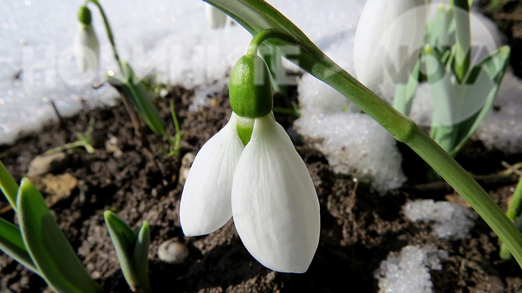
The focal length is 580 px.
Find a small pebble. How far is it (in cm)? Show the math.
Location: (47, 164)
Edges: (27, 170), (68, 158)
Apparent size = √((68 - 27)² + (170 - 158)²) = 43 px
True size ≈ 2.0 cm
Depth = focal length · true size / apparent size = 580 · 2.0 / 43 = 27.0 cm
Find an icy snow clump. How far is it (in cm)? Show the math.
Location: (442, 217)
Edges: (404, 206), (472, 226)
Apparent size = √((472 - 404)² + (226 - 206)²) = 71 px
True size ≈ 2.8 cm
Depth = focal length · true size / apparent size = 580 · 2.8 / 71 = 22.9 cm
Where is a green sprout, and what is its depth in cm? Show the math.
Location: (80, 142)
Edges: (44, 154), (94, 130)
Apparent size = √((94 - 44)² + (154 - 130)²) = 55 px
True size ≈ 2.7 cm
Depth = focal length · true size / apparent size = 580 · 2.7 / 55 = 28.5 cm
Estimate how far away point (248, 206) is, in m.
0.14
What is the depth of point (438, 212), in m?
0.23
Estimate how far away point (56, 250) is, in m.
0.19
